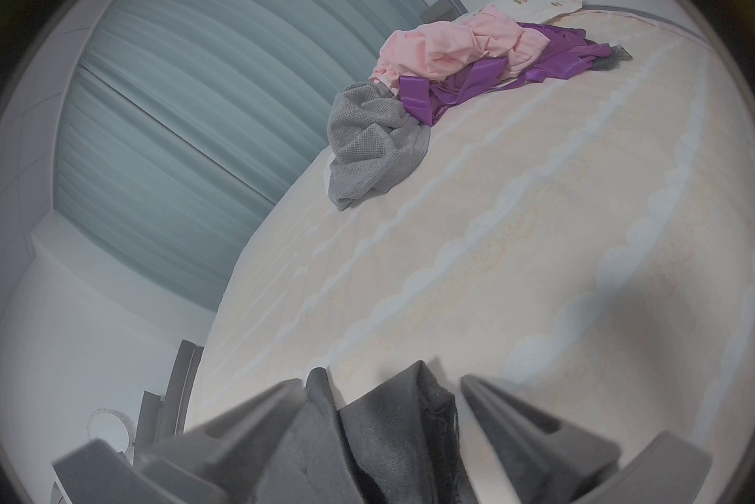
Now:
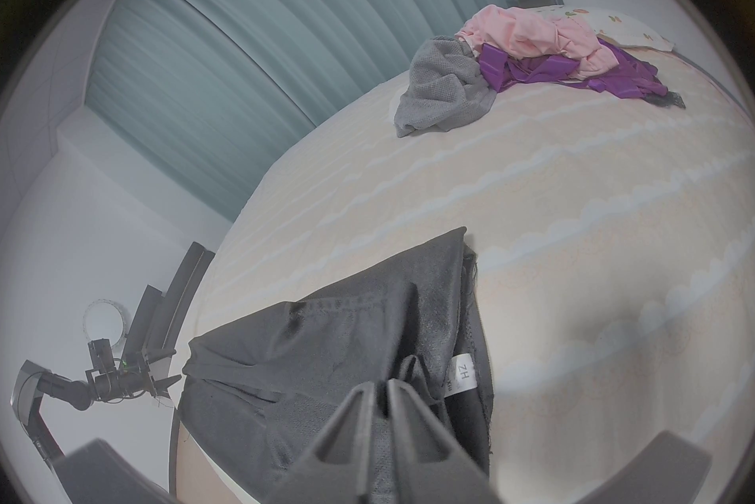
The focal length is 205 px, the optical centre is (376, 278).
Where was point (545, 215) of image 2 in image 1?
[544, 300]
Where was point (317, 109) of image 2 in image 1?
[272, 187]
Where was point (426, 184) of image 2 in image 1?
[374, 276]
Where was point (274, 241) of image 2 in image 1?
[242, 353]
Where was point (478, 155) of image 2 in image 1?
[428, 219]
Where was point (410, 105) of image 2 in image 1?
[340, 173]
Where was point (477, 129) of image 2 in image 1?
[418, 181]
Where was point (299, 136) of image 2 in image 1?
[261, 217]
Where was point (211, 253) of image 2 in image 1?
[201, 350]
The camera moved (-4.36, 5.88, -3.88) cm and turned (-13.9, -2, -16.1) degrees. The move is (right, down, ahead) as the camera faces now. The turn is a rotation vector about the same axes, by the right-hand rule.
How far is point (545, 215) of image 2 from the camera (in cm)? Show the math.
Match in image 1: (544, 300)
Lens distortion: too large to triangulate
Depth ≈ 12.0 cm
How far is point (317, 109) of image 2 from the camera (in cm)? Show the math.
Match in image 1: (272, 187)
Lens distortion: too large to triangulate
Depth ≈ 113.3 cm
